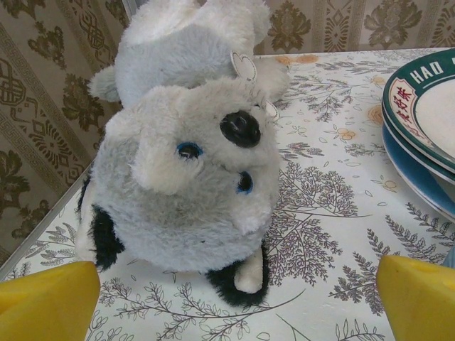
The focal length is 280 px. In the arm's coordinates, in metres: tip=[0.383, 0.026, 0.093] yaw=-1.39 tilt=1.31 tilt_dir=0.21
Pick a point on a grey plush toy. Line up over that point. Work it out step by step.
Grey plush toy: at (185, 170)
Where the gripper would land: below the picture
Gap right in the picture ~ -0.023 m
Gap up in the picture ~ 0.052 m
Picture right, in the arm's axes = (cos(yaw), sin(yaw)) = (cos(-1.39), sin(-1.39)) = (0.180, -0.984)
Picture up, in the arm's axes = (-sin(yaw), cos(yaw)) = (0.984, 0.180)
Move = gap right * picture right + gap up * picture up = -0.023 * (0.180, -0.984) + 0.052 * (0.984, 0.180) = (0.047, 0.032) m
Target = tip + move = (0.383, 0.026) + (0.047, 0.032) = (0.430, 0.058) m
Distance to move = sqrt(0.047**2 + 0.032**2) = 0.057 m
Lined up before moving (within 0.02 m)? 0.057 >= 0.02, so no
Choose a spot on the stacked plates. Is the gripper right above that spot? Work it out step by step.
Stacked plates: at (426, 99)
Where the gripper would land: below the picture
Gap right in the picture ~ 0.160 m
Gap up in the picture ~ 0.166 m
Picture right, in the arm's axes = (cos(yaw), sin(yaw)) = (cos(-1.39), sin(-1.39)) = (0.180, -0.984)
Picture up, in the arm's axes = (-sin(yaw), cos(yaw)) = (0.984, 0.180)
Move = gap right * picture right + gap up * picture up = 0.160 * (0.180, -0.984) + 0.166 * (0.984, 0.180) = (0.192, -0.128) m
Target = tip + move = (0.383, 0.026) + (0.192, -0.128) = (0.575, -0.102) m
Distance to move = sqrt(0.192**2 + (-0.128)**2) = 0.231 m
Lined up (within 0.02 m)? 0.231 >= 0.02, so no
